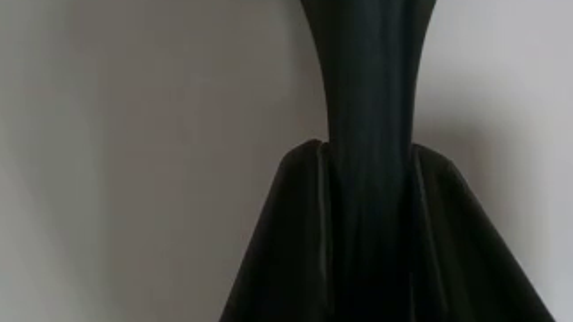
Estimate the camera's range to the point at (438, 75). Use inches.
6.1 inches
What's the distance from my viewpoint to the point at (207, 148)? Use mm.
161 millimeters
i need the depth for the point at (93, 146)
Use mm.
164 millimeters
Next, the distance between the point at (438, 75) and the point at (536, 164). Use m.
0.036 meters
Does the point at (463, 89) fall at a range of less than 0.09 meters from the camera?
No
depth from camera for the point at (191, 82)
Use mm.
163 millimeters
